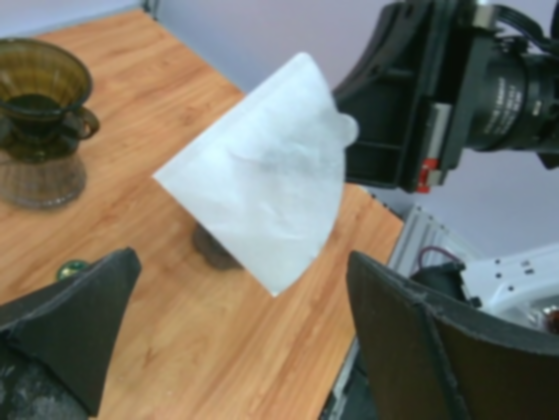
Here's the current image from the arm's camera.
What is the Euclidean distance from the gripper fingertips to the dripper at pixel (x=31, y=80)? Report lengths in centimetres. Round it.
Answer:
It measures 37 centimetres.
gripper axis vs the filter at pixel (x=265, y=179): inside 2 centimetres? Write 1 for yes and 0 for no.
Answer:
0
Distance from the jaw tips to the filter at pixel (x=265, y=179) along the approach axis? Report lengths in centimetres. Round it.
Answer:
Looks like 8 centimetres.
